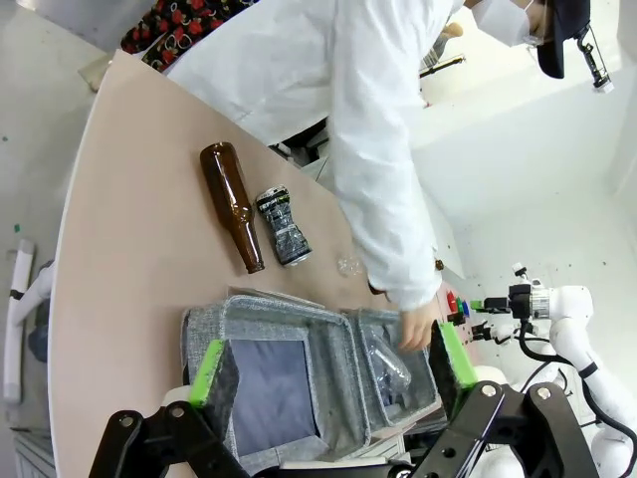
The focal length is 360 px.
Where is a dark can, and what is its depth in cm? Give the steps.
Location: (283, 227)
Endpoints: (268, 190), (297, 262)
Span in pixels = √((297 - 268)² + (262 - 190)²) = 78 px
Real span ≈ 12.7 cm
Depth = focal length · real span / span in pixels = 360 · 12.7 / 78 = 58.6 cm
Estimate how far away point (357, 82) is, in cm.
46.1
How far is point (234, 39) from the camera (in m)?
0.551
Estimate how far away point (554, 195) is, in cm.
288.0
